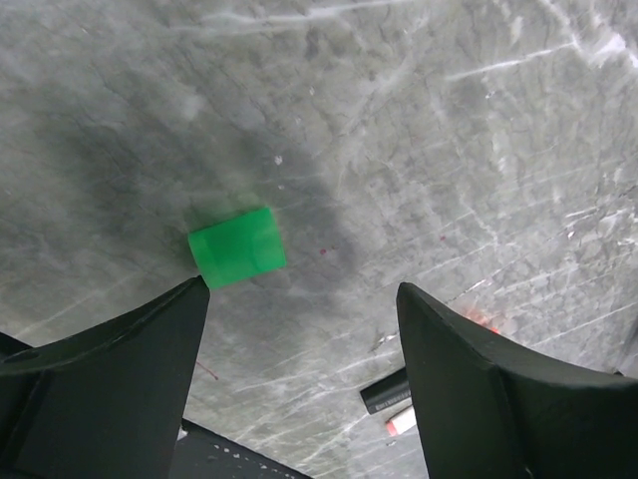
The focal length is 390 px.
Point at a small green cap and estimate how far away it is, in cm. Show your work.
Location: (235, 249)
Endpoints: (196, 263), (279, 235)
Size in pixels = sqrt((279 - 196)^2 + (263 - 235)^2) = 88 px
True size ≈ 3.2 cm
Distance = focal length * true size / size in pixels = 390 * 3.2 / 88 = 14.2 cm
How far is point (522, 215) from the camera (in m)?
0.21
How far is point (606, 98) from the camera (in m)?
0.18
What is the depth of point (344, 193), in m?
0.16
